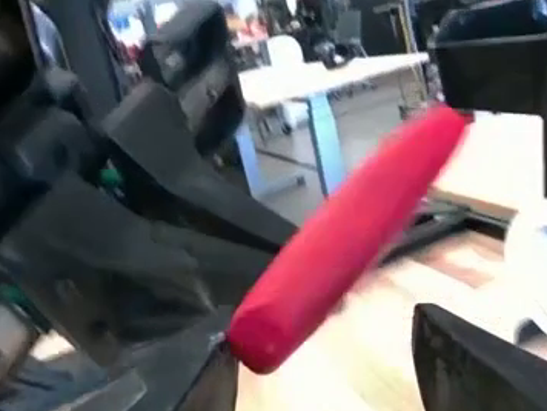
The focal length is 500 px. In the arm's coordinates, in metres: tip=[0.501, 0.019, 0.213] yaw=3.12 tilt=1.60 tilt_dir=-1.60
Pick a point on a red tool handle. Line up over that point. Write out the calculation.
Red tool handle: pixel (344, 236)
Spot straight below the gripper: below the picture
Gap right in the picture ~ 0.008 m
Gap up in the picture ~ -0.014 m (measured parallel to the ground, though from here the point appears above the landing spot)
Picture right, in the arm's axes = (cos(yaw), sin(yaw)) = (cos(3.12), sin(3.12)) = (-1.000, 0.022)
Picture up, in the arm's axes = (-sin(yaw), cos(yaw)) = (-0.022, -1.000)
Move = gap right * picture right + gap up * picture up = 0.008 * (-1.000, 0.022) + (-0.014) * (-0.022, -1.000) = (-0.008, 0.014) m
Goal = tip + move = (0.501, 0.019) + (-0.008, 0.014) = (0.493, 0.033) m
Distance to move = sqrt((-0.008)**2 + 0.014**2) = 0.016 m
Lined up before the move (within 0.02 m)? 0.016 < 0.02, so yes
